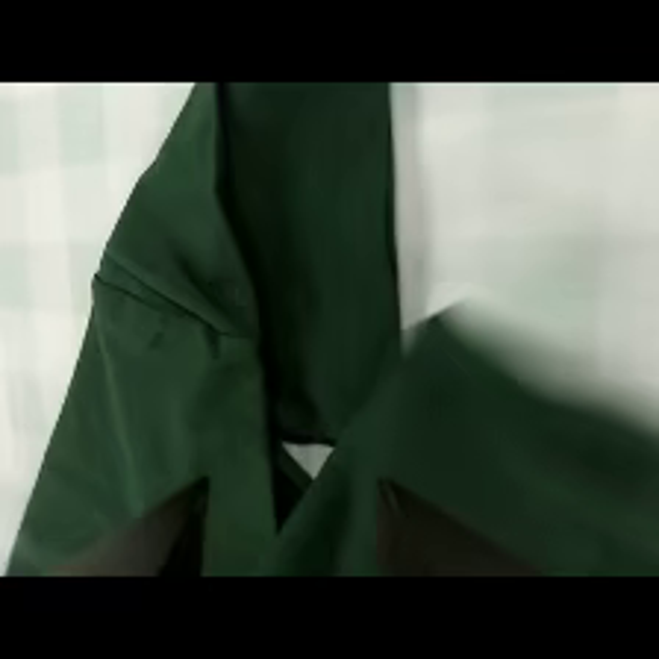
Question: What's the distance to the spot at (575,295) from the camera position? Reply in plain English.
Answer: The spot at (575,295) sits 213 millimeters from the camera.

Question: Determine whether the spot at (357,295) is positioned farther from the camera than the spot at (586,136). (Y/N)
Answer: Y

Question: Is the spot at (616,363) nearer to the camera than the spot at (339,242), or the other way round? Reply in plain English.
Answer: For the spot at (339,242) versus the spot at (616,363), closer to the camera is the spot at (616,363).

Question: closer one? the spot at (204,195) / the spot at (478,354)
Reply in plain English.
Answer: Of the spot at (204,195) and the spot at (478,354), the lower depth value goes to the spot at (478,354).

